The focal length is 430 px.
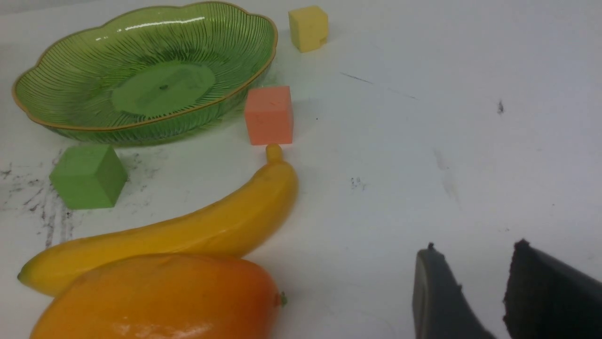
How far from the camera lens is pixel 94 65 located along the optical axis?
1.528 ft

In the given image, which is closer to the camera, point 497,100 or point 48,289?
point 48,289

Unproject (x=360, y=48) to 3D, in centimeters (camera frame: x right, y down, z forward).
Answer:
(5.7, -14.5, 48.2)

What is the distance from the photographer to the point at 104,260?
0.246 m

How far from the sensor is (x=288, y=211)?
29.0 centimetres

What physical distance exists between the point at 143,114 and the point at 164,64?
0.097m

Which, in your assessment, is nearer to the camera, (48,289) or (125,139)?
(48,289)

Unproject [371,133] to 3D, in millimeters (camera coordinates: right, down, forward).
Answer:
(53, -37, 366)

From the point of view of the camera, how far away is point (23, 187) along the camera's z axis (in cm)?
34.9

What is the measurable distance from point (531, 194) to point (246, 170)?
21.1cm

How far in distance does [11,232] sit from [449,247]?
1.012ft

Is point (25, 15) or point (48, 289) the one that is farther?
point (25, 15)

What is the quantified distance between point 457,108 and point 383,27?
18.4 cm

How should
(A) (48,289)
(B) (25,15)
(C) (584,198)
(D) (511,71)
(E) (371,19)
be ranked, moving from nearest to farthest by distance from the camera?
1. (A) (48,289)
2. (C) (584,198)
3. (D) (511,71)
4. (E) (371,19)
5. (B) (25,15)

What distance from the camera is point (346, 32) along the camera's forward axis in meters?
0.513

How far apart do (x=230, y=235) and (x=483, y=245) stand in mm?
160

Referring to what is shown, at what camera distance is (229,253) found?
26.0cm

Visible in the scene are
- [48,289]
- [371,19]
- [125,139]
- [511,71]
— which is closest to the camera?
[48,289]

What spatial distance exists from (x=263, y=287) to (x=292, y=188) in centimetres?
9.2

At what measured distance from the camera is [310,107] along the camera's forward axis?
0.401 meters

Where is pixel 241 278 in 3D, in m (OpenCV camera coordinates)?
(-0.033, 0.049, 0.207)

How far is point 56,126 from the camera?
33.7cm

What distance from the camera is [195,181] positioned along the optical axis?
336mm
